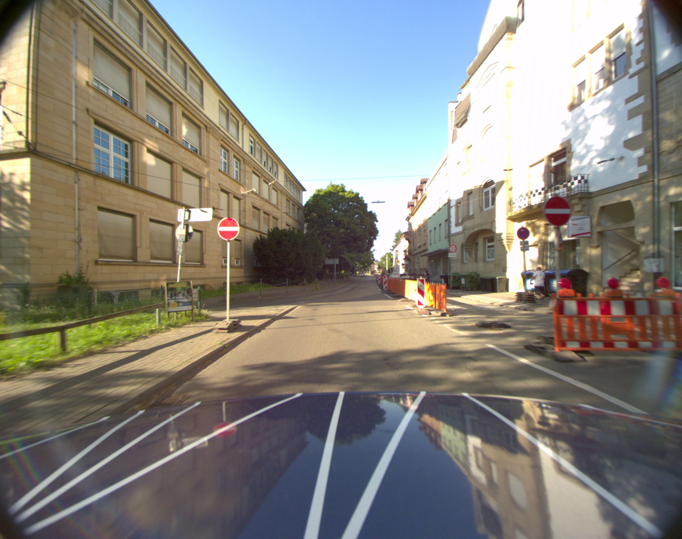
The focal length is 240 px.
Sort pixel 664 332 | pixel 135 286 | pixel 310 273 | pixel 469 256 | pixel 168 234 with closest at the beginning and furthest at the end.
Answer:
pixel 664 332 → pixel 135 286 → pixel 168 234 → pixel 469 256 → pixel 310 273

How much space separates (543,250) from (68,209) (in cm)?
2336

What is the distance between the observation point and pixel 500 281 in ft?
54.5

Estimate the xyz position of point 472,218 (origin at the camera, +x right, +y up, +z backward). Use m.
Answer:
(10.39, 4.25, -19.09)

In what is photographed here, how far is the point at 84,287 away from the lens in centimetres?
1051

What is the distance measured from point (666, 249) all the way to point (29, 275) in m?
23.6

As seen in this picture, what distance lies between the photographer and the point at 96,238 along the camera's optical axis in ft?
36.5

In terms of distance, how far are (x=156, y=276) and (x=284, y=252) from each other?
1044cm

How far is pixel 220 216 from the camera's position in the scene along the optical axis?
20044 mm

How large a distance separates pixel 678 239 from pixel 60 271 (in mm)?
23759

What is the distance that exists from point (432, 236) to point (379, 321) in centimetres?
2447

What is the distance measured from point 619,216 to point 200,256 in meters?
24.5

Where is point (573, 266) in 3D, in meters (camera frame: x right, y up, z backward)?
(13.15, 0.31, -13.64)

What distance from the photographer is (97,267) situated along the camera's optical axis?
36.1 ft

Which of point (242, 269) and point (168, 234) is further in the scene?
point (242, 269)

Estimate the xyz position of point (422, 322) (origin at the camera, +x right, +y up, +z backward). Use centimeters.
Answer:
(287, -181, -859)

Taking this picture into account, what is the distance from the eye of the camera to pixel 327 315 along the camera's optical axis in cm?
874

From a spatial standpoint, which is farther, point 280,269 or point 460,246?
point 280,269

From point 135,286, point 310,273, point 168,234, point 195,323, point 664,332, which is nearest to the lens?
point 664,332

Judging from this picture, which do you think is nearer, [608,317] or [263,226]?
[608,317]

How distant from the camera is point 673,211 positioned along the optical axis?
8.75 m

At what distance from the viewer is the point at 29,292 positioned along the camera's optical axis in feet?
29.1

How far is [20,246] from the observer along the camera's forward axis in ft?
29.4
